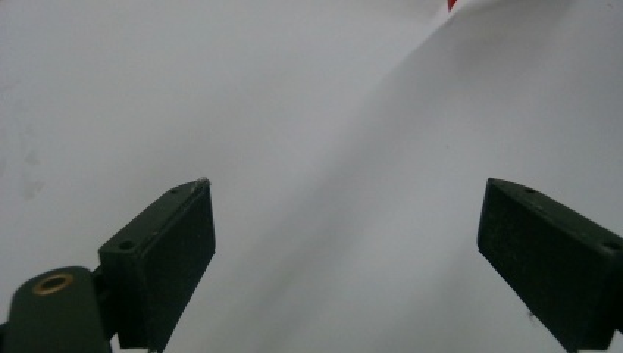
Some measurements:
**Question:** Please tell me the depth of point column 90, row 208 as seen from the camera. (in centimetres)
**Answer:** 18.3 centimetres.

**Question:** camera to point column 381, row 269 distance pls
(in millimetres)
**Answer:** 166 millimetres.

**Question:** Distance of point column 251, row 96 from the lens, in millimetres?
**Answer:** 215 millimetres.

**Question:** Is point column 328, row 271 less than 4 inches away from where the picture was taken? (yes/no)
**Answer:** No.

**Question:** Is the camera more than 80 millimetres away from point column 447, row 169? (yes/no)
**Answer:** Yes.

